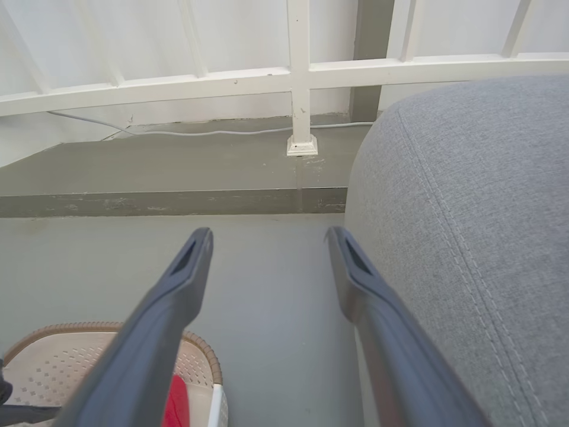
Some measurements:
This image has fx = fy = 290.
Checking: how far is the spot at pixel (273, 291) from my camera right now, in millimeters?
521

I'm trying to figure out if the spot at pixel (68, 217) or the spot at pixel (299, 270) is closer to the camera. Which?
spot at pixel (299, 270)

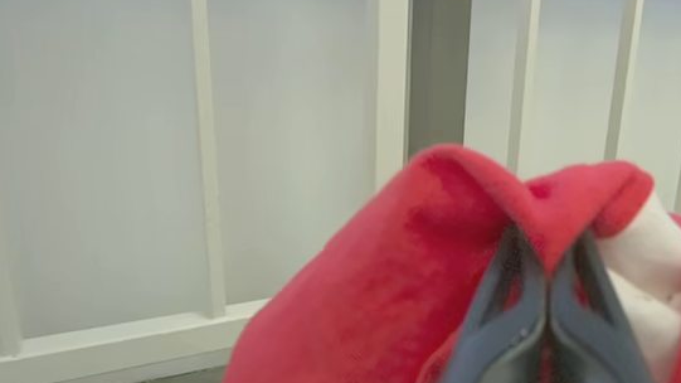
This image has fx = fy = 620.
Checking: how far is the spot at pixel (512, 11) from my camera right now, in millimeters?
997

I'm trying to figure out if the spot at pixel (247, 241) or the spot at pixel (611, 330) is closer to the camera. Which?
spot at pixel (611, 330)

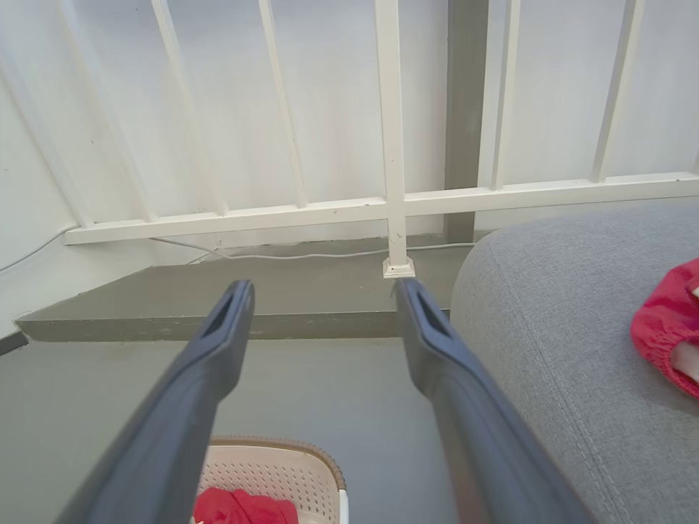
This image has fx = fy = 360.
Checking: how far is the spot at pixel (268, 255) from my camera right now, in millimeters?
1009

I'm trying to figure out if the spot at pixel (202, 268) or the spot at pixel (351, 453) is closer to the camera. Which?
spot at pixel (351, 453)

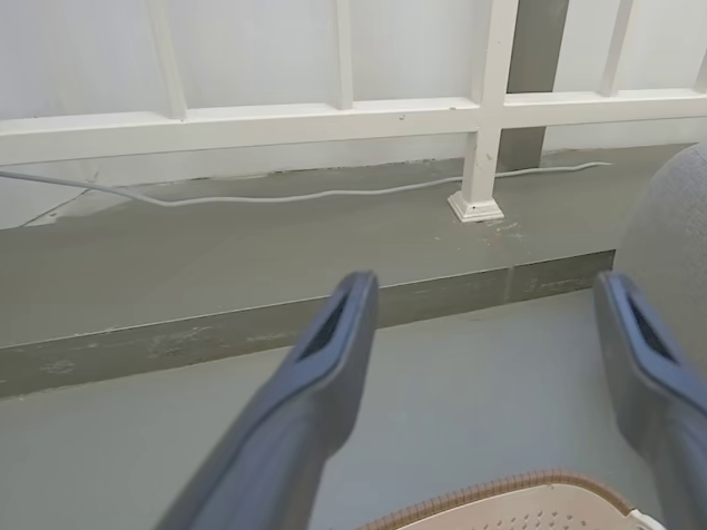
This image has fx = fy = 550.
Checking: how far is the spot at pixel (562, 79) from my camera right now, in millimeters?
974

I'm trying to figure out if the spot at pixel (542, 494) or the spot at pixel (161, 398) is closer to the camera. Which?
spot at pixel (542, 494)

